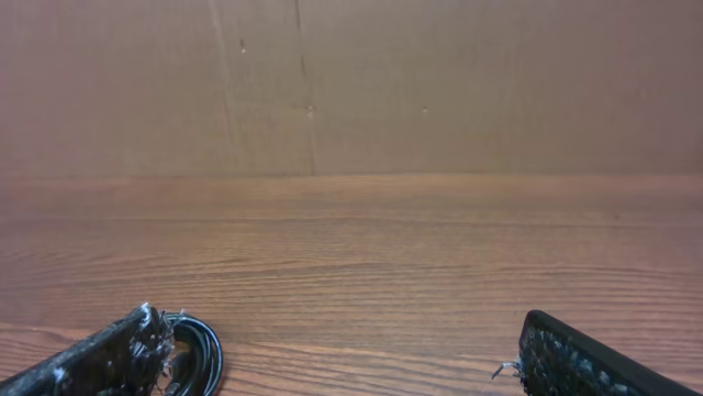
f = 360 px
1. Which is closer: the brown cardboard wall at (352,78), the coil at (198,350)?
The coil is nearer.
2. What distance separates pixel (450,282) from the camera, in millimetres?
369 mm from the camera.
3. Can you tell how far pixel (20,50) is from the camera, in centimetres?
I'd estimate 63.6 cm.
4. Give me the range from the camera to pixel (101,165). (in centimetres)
About 71.9 cm.
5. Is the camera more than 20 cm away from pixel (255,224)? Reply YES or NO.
YES
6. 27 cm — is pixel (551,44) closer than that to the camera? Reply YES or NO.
NO
